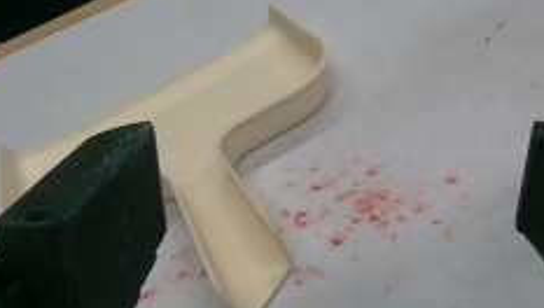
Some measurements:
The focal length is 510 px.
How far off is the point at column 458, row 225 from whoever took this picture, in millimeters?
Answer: 177
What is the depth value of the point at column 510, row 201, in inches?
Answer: 7.0
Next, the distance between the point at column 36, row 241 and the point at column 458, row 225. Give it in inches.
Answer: 5.7
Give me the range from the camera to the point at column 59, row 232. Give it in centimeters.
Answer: 7.3
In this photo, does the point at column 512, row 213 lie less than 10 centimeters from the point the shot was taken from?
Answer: no
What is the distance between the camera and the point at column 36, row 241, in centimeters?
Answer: 7.3
